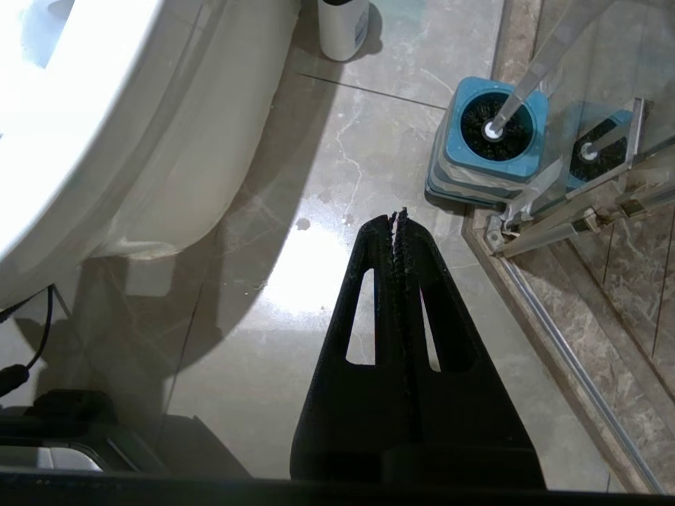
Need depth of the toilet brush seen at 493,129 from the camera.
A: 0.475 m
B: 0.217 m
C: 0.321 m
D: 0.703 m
A
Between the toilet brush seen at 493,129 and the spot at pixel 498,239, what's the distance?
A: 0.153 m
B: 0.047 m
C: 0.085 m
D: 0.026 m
A
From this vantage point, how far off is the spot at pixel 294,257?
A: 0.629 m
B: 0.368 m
A
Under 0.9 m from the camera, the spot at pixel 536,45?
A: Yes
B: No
A
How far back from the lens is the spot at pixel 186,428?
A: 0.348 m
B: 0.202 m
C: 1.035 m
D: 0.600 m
D
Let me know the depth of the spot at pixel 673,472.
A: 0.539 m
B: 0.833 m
A
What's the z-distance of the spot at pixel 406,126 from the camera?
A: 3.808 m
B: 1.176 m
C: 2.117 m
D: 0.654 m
D
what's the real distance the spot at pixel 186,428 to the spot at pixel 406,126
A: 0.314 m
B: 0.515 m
B
